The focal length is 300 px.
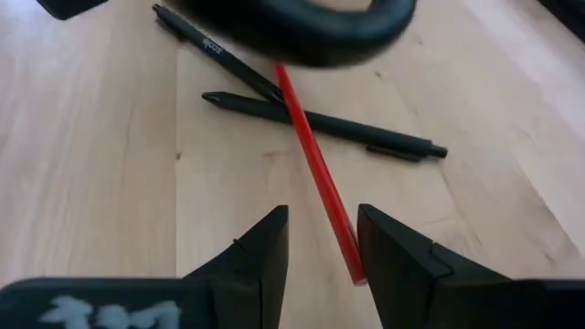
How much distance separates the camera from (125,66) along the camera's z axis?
0.655 ft

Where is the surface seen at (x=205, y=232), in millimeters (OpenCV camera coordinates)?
(-42, 32, 141)

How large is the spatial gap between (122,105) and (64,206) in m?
0.068

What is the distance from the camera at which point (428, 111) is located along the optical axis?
18.4 centimetres

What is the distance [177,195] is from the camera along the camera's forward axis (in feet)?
0.495

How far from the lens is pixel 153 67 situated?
0.656 feet

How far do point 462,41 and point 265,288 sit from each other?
9.48 inches

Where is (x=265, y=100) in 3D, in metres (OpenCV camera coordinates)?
(-0.018, -0.041, 0.184)

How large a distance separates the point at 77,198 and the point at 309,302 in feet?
0.413

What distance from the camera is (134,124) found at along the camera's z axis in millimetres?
174

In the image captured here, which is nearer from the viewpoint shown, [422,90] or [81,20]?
[422,90]

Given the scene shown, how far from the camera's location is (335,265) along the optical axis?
0.134 meters

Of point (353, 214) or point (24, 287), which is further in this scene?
point (353, 214)

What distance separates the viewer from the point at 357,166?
0.162m

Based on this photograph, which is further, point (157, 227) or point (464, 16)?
point (464, 16)

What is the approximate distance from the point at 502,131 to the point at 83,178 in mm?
240

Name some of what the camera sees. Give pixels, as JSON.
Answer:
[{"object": "pencil", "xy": [314, 164]}]

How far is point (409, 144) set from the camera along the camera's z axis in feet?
0.535
